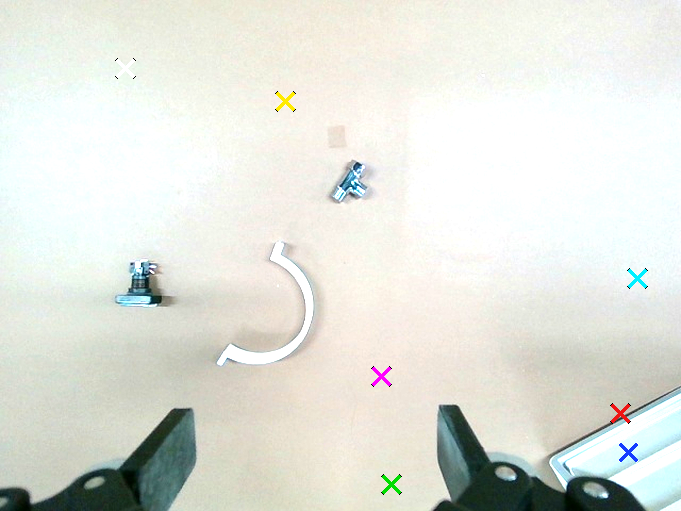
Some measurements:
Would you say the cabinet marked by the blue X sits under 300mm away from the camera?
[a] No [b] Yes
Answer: [a]
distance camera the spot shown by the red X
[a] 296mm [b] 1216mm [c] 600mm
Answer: [c]
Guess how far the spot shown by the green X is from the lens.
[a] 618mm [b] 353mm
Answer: [a]
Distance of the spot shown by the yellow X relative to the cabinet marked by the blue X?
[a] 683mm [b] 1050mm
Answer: [a]
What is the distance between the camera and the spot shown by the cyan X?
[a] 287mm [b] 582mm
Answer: [b]
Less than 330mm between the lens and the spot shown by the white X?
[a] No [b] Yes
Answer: [a]
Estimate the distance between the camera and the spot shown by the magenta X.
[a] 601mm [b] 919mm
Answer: [a]
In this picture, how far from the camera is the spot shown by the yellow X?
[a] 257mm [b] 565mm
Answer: [b]
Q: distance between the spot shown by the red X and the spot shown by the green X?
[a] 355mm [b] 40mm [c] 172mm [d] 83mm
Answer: [a]
